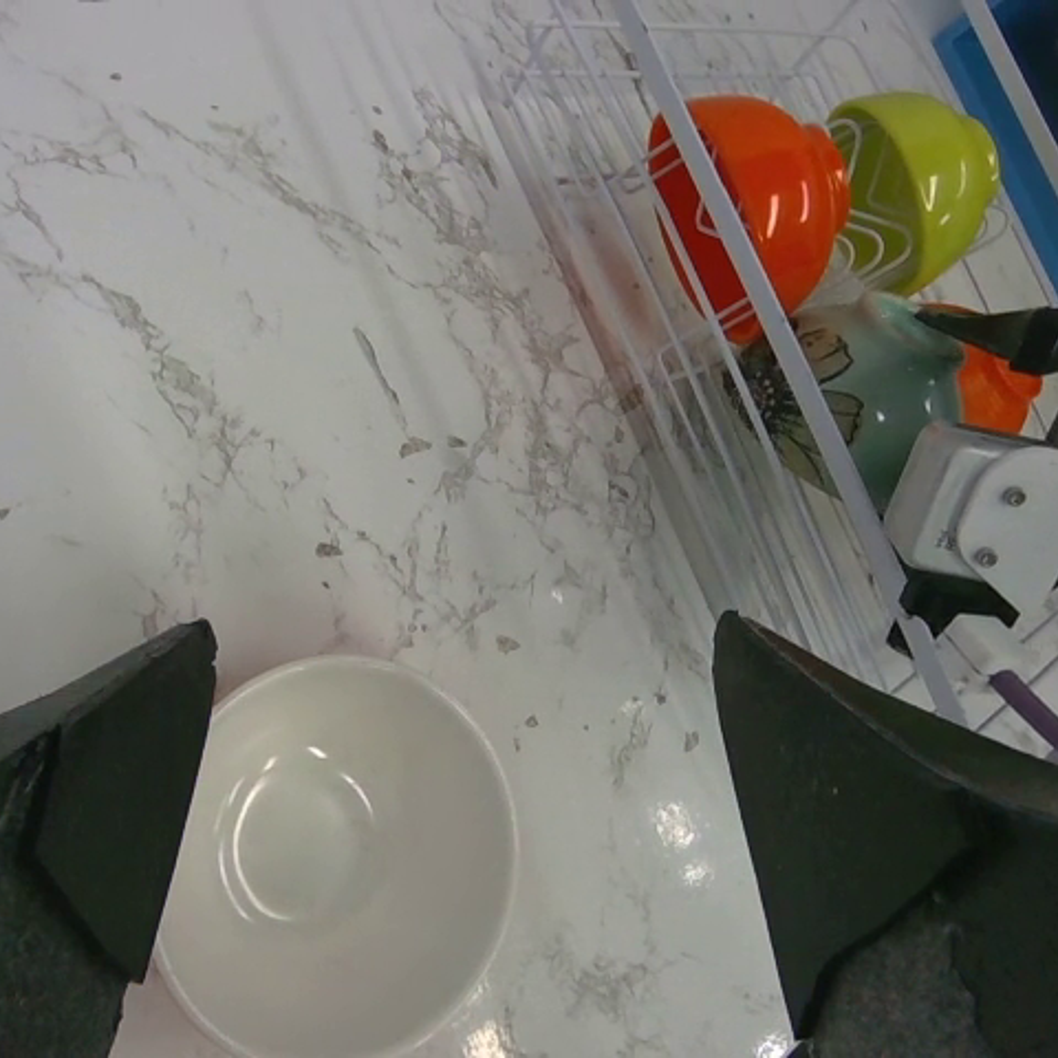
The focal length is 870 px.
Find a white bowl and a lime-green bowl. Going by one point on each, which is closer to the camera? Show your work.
White bowl: pixel (338, 904), depth ≈ 30.2 cm
Lime-green bowl: pixel (926, 177), depth ≈ 42.2 cm
Depths: 30.2 < 42.2
Answer: white bowl
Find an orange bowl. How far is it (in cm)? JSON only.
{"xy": [779, 164], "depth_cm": 35.4}
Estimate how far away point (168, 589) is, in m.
0.305
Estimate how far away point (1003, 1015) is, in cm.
7.1
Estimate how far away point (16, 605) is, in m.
0.281
